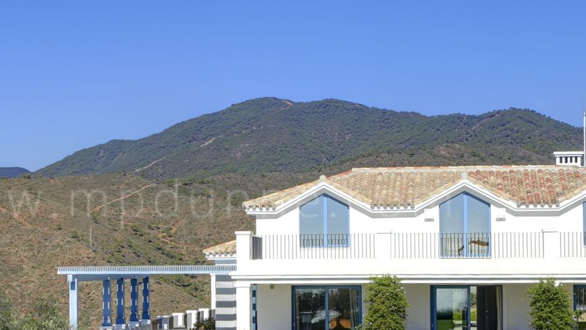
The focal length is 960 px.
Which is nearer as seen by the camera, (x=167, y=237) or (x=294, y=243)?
(x=294, y=243)

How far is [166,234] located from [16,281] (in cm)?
1391

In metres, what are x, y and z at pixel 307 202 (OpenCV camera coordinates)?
(0.33, 0.91, 23.33)

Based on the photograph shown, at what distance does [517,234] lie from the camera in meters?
22.5

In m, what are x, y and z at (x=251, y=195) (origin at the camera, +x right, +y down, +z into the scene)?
(-3.15, 2.29, 71.68)

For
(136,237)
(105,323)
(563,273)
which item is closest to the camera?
(563,273)

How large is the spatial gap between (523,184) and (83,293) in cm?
2777

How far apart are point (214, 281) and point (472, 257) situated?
9.07m

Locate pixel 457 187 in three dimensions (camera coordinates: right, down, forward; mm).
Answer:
(3812, 535, 23076)

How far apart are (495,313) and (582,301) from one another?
1.97 metres

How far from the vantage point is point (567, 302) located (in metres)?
21.2

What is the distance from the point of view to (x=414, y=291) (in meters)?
23.4

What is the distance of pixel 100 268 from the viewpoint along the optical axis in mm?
25271

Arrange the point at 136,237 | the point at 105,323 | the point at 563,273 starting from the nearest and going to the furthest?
the point at 563,273, the point at 105,323, the point at 136,237

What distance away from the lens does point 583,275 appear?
21808mm

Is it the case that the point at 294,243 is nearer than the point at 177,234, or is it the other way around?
the point at 294,243

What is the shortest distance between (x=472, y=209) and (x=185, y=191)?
48853 millimetres

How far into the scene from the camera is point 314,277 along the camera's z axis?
73.6 feet

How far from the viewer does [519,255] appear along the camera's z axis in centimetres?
2243

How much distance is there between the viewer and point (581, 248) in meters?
22.7

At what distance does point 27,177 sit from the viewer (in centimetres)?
6490

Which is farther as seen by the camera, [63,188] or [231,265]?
[63,188]

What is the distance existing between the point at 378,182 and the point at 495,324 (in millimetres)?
4703
